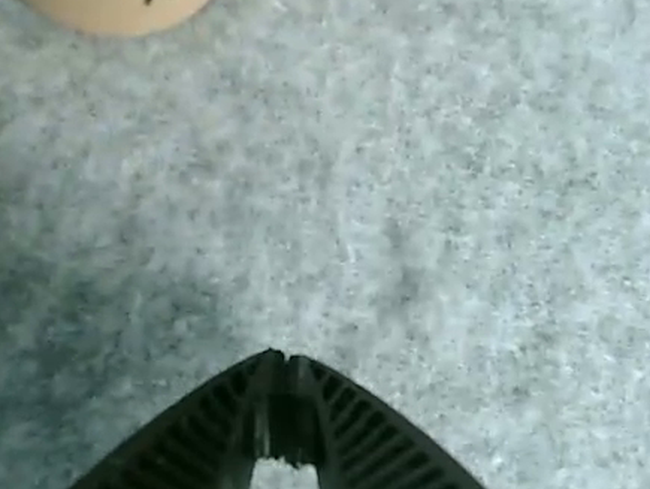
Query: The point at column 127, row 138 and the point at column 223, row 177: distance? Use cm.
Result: About 2.1 centimetres.
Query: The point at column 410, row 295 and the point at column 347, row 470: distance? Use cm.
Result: About 6.1 centimetres.
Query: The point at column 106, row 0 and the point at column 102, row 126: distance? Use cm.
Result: About 2.5 centimetres.
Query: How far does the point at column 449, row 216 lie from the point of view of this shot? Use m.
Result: About 0.157 metres.
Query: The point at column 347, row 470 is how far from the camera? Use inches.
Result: About 3.8 inches.
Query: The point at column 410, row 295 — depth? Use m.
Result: About 0.151 metres.
